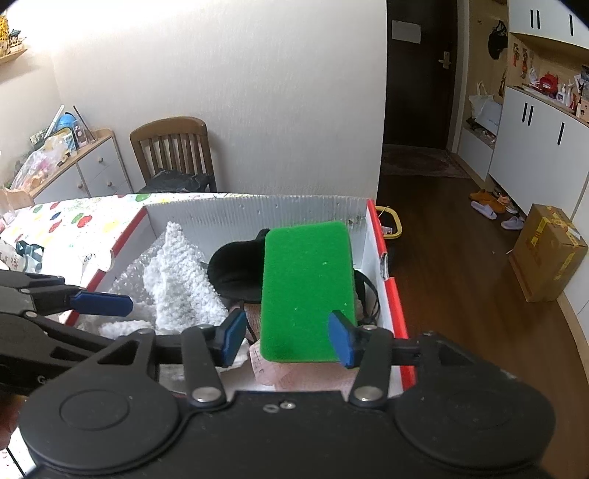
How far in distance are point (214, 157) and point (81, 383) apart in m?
1.205

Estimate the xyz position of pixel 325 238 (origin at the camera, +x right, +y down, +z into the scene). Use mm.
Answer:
(26, -10, 200)

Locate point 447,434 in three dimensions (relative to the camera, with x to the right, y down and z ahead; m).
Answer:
(0.034, 0.039, 0.041)

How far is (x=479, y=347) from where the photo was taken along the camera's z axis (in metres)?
0.900

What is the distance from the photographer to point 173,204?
0.292 meters

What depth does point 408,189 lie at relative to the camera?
1838mm

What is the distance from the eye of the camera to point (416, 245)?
1.396 metres

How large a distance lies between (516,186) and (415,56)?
4.705ft

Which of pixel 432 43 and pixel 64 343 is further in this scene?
pixel 432 43

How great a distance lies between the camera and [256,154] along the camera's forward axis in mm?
1116

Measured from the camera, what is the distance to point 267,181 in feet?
3.929

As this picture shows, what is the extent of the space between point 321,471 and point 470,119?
2.781 meters

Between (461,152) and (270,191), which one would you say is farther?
(461,152)

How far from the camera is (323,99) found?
0.934 meters

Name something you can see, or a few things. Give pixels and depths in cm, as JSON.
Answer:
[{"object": "pink fabric", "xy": [294, 376], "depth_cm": 19.2}, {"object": "green sponge", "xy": [307, 292], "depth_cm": 18.7}]

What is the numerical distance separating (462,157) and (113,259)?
9.103ft

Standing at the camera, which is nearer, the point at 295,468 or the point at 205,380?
the point at 295,468

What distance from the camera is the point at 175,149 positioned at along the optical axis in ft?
3.595
